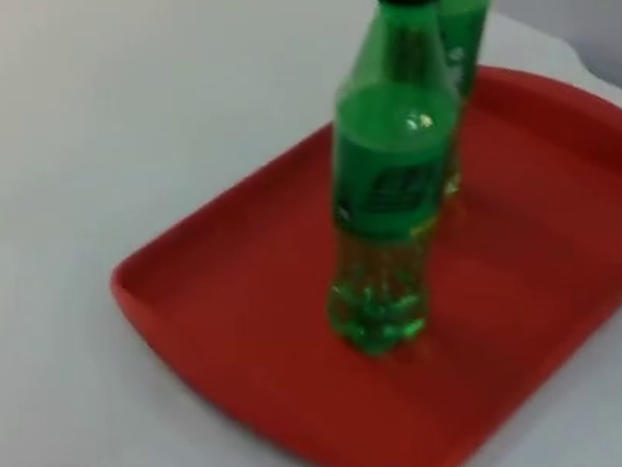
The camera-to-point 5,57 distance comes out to 83.1 cm.
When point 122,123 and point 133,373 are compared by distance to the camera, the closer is point 133,373.
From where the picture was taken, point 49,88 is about 79.4 cm away.
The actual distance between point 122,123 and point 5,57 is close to 15.1 cm.
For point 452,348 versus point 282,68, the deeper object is point 282,68.
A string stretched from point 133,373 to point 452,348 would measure 19.3 cm.
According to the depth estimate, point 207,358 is 56.7 cm from the camera.
